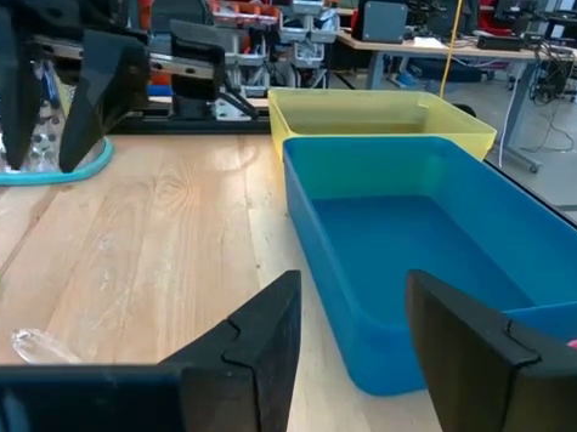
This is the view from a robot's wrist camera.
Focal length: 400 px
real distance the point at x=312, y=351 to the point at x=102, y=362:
12.8 cm
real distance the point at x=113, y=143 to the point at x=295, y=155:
26.5 cm
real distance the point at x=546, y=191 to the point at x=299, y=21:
185.4 cm
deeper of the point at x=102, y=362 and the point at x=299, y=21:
the point at x=299, y=21
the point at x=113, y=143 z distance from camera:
52.0 cm
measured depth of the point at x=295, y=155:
39.4 cm
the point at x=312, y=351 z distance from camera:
25.8 cm
